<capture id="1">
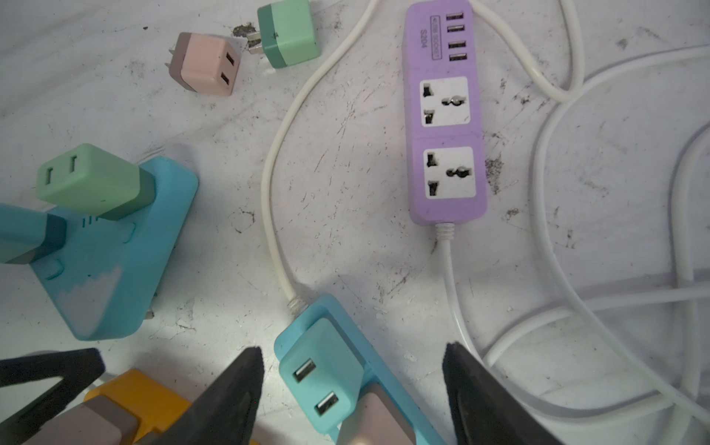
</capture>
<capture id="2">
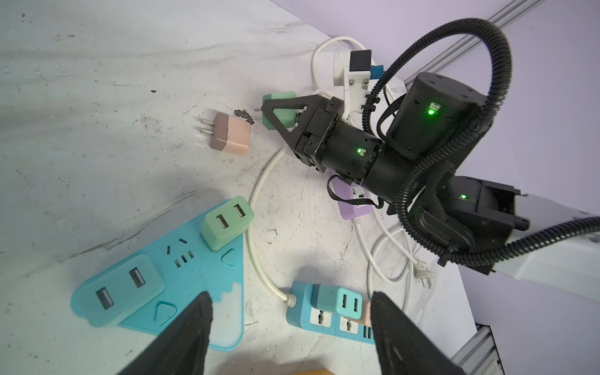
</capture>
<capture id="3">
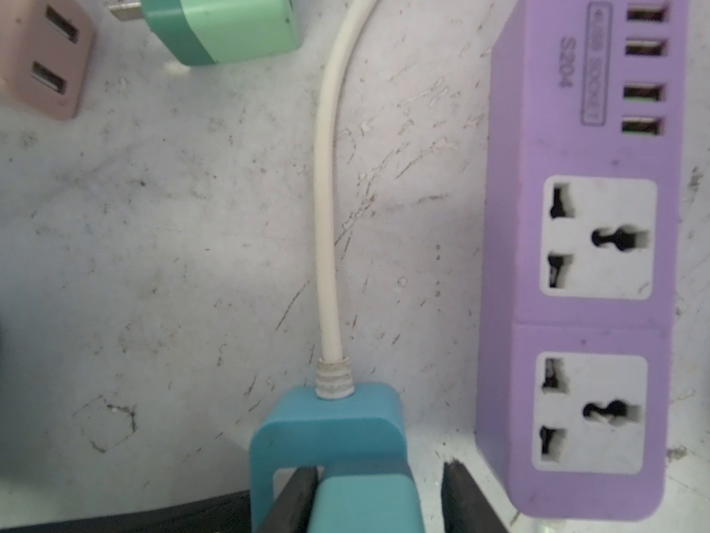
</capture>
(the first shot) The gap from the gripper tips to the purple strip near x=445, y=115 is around 161 millimeters.
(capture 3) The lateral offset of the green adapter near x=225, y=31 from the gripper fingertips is 49 millimeters to the left.
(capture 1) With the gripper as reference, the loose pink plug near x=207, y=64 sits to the left.
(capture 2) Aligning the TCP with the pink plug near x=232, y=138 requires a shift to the left.
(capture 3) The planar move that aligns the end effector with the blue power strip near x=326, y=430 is 14 millimeters to the left and 6 millimeters up.
